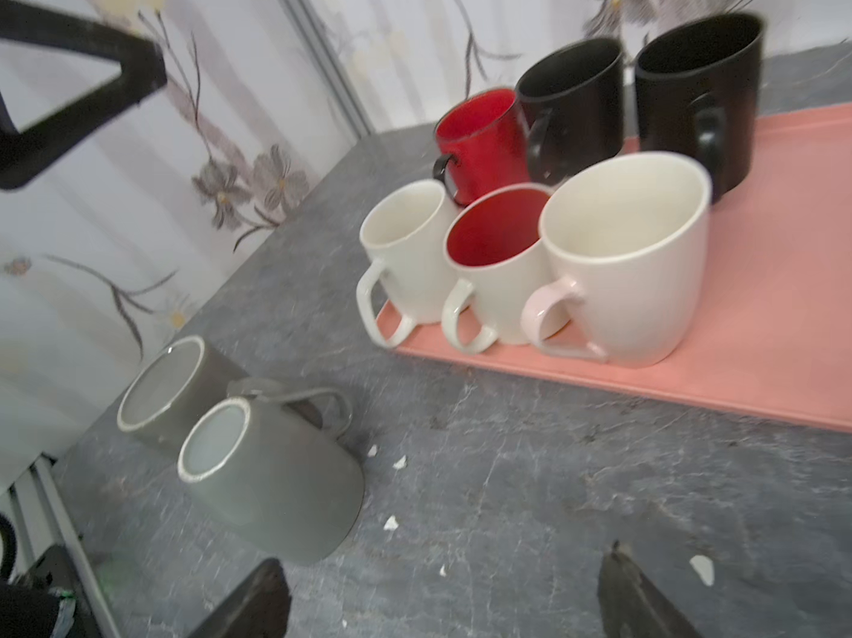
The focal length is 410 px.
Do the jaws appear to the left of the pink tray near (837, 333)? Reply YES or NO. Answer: YES.
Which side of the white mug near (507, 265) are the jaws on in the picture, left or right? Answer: Left.
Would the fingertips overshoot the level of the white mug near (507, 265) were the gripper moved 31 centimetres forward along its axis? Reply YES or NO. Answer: YES.
